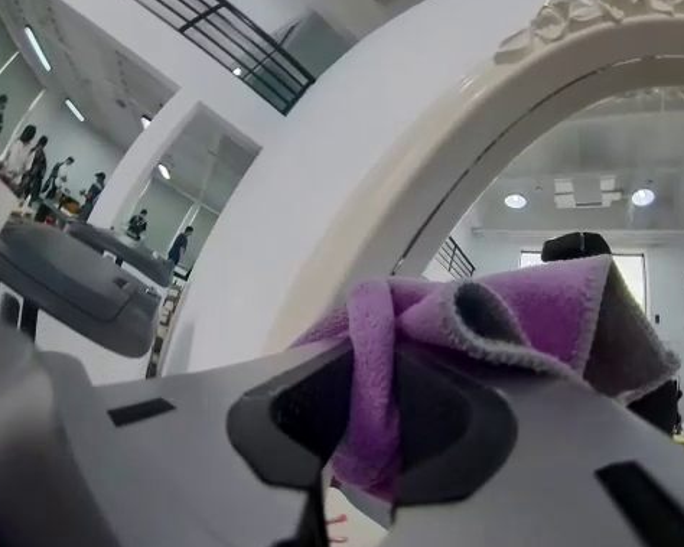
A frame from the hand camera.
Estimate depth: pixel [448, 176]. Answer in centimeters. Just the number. 11.8
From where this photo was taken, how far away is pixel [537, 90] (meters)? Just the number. 0.078
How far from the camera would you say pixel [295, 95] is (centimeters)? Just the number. 213.4
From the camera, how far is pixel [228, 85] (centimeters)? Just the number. 166.8
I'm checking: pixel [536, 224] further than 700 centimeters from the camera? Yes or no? no
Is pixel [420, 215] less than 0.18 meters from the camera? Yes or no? yes
